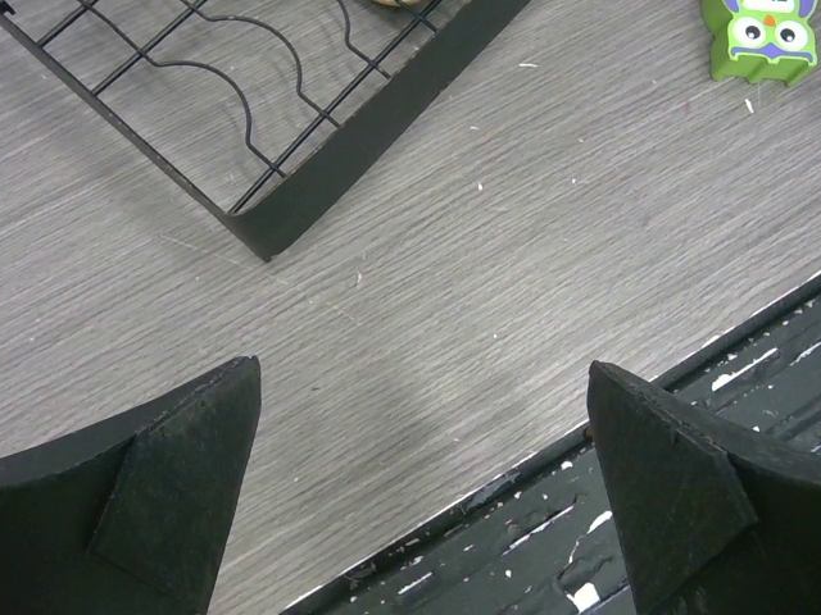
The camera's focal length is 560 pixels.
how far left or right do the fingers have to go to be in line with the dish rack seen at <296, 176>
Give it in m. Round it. Roughly 0.05 m to the left for the dish rack seen at <296, 176>.
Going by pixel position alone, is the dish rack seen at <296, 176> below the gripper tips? No.
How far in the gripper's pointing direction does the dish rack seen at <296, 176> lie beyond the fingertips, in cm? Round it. 9 cm from the fingertips.
